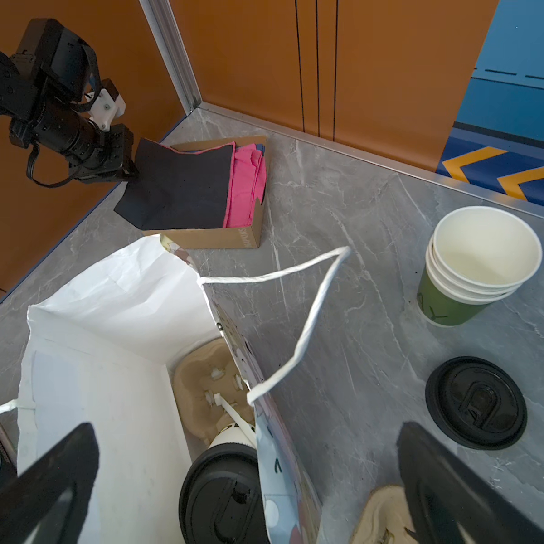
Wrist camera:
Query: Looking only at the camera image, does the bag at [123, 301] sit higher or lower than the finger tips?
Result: Higher.
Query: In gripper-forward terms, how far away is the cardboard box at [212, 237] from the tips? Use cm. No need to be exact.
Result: 42cm.
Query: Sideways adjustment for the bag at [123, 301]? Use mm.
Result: Left: 110mm.
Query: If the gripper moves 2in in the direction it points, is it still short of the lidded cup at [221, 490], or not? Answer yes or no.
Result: Yes.
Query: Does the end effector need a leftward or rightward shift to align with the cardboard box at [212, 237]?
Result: Left.
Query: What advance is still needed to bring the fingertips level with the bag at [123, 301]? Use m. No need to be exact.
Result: 0.16m.
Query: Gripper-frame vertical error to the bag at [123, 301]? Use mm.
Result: Down: 57mm.
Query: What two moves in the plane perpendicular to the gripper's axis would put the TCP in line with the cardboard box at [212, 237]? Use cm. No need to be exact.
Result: Left: 6cm, down: 10cm.
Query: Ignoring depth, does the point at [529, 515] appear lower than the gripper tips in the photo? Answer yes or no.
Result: Yes.
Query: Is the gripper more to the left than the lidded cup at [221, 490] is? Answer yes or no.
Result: No.
